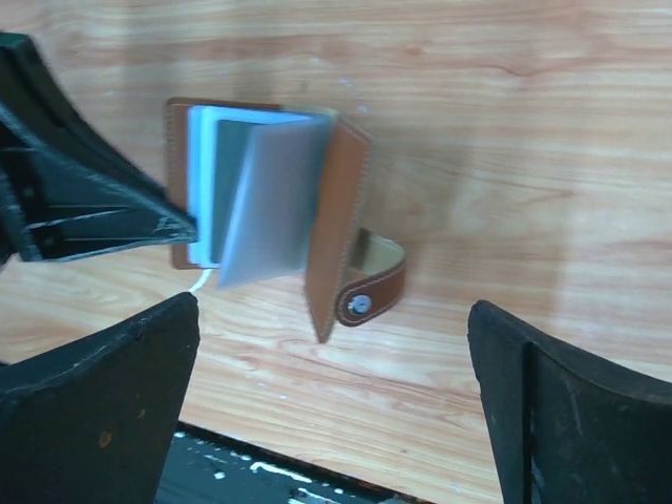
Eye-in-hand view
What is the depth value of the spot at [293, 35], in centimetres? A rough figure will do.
Around 28 centimetres.
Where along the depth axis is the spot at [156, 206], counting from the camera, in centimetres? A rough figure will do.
Around 23 centimetres.
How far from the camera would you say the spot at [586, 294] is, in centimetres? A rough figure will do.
Around 23 centimetres.
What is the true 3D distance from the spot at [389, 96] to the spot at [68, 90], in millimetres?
Around 265 millimetres.
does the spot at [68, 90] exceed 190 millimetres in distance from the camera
Yes.
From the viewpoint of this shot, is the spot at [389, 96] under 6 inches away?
No.
